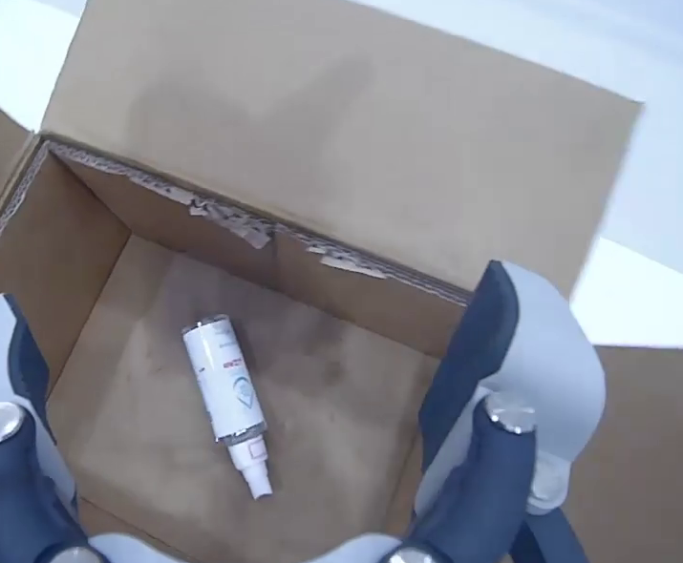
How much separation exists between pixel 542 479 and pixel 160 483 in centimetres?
34.0

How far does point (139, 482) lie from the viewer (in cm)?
34.9

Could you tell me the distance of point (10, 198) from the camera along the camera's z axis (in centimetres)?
23.2

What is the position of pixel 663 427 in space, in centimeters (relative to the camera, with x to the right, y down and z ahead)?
(11.9, 5.5, 19.2)

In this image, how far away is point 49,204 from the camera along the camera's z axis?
0.855 feet

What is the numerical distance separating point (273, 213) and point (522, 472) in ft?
0.607

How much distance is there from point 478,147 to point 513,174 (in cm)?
2.2

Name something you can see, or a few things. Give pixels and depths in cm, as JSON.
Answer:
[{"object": "white spray bottle", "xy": [228, 393], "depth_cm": 33.3}]

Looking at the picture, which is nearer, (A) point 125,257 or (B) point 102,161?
(B) point 102,161

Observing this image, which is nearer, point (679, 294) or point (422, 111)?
point (422, 111)

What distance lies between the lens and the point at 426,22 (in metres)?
1.245

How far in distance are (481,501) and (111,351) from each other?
36.2 centimetres

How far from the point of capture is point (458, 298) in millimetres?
250

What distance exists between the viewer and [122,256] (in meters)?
0.375

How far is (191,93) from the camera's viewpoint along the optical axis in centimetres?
24.1

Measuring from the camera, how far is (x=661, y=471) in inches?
7.29

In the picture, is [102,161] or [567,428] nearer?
[567,428]

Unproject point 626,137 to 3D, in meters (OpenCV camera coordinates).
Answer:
(0.140, -0.070, 0.243)
